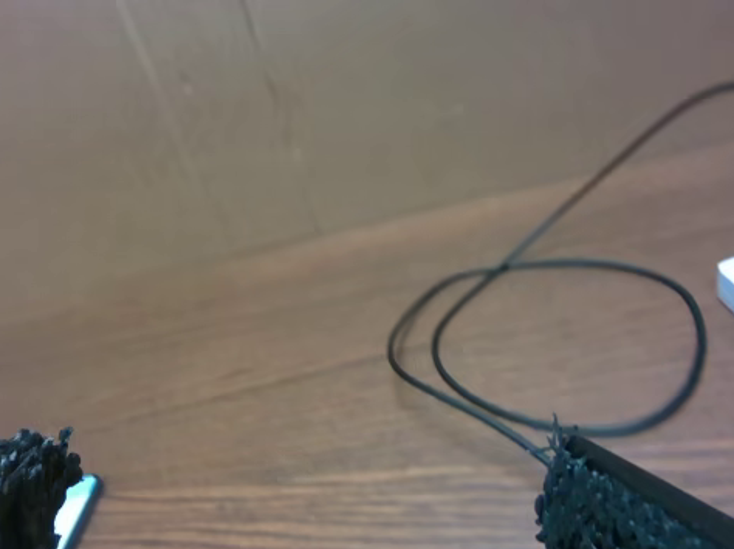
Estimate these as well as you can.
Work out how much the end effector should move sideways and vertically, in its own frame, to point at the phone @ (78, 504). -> The in-plane displacement from the gripper axis to the phone @ (78, 504) amounts to 16.5 centimetres left and 22.3 centimetres down.
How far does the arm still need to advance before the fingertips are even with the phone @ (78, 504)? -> Along where the gripper points, the separation between its tips and the phone @ (78, 504) is 18.1 centimetres.
